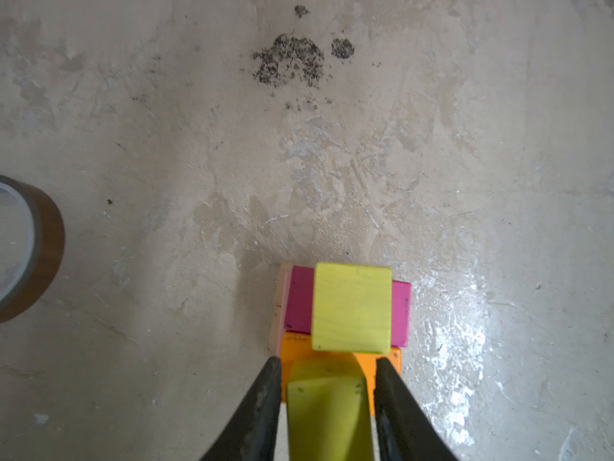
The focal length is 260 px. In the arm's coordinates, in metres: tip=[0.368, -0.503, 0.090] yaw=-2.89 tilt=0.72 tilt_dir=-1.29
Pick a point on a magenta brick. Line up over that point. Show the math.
Magenta brick: at (300, 303)
Where the gripper would land: (325, 377)
Error right in the image ≈ -0.013 m
Error up in the image ≈ 0.024 m
Image right, in the arm's axes = (cos(yaw), sin(yaw)) = (cos(-2.89), sin(-2.89)) = (-0.969, -0.249)
Image up, in the arm's axes = (-sin(yaw), cos(yaw)) = (0.249, -0.969)
Move = error right × image right + error up × image up = -0.013 × (-0.969, -0.249) + 0.024 × (0.249, -0.969) = (0.019, -0.020) m
Target = tip + move = (0.368, -0.503) + (0.019, -0.020) = (0.387, -0.523) m
Distance to move = √(0.019² + (-0.020)²) = 0.028 m
Lined up to begin with (within 0.02 m)? 0.028 ≥ 0.02, so no
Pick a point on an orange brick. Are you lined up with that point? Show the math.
Orange brick: at (293, 347)
Where the gripper would land: (325, 377)
Error right in the image ≈ -0.016 m
Error up in the image ≈ 0.005 m
Image right, in the arm's axes = (cos(yaw), sin(yaw)) = (cos(-2.89), sin(-2.89)) = (-0.969, -0.249)
Image up, in the arm's axes = (-sin(yaw), cos(yaw)) = (0.249, -0.969)
Move = error right × image right + error up × image up = -0.016 × (-0.969, -0.249) + 0.005 × (0.249, -0.969) = (0.017, -0.001) m
Target = tip + move = (0.368, -0.503) + (0.017, -0.001) = (0.385, -0.504) m
Distance to move = √(0.017² + (-0.001)²) = 0.017 m
Lined up (within 0.02 m)? 0.017 < 0.02, so yes
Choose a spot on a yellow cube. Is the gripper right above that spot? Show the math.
Yellow cube: at (328, 406)
Where the gripper would land: (325, 377)
Error right in the image ≈ 0.001 m
Error up in the image ≈ -0.005 m
Image right, in the arm's axes = (cos(yaw), sin(yaw)) = (cos(-2.89), sin(-2.89)) = (-0.969, -0.249)
Image up, in the arm's axes = (-sin(yaw), cos(yaw)) = (0.249, -0.969)
Move = error right × image right + error up × image up = 0.001 × (-0.969, -0.249) + (-0.005) × (0.249, -0.969) = (-0.002, 0.005) m
Target = tip + move = (0.368, -0.503) + (-0.002, 0.005) = (0.366, -0.498) m
Distance to move = √((-0.002)² + 0.005²) = 0.005 m
Lined up (within 0.02 m)? 0.005 < 0.02, so yes
